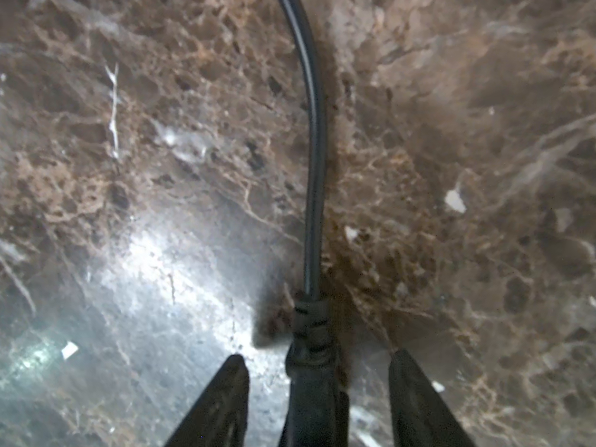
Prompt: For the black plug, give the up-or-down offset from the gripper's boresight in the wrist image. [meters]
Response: Down by 0.002 m

